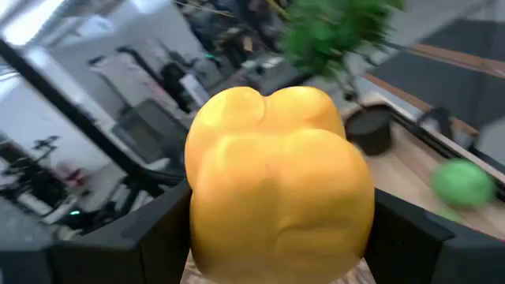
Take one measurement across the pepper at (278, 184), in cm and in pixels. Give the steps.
Physical size ≈ 5.9 cm
Opposite edges: (189, 184), (372, 184)
Size in pixels = 372 - 189 = 183 px
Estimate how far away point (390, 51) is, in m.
2.80
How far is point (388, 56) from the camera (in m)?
2.74
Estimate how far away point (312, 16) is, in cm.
44.9
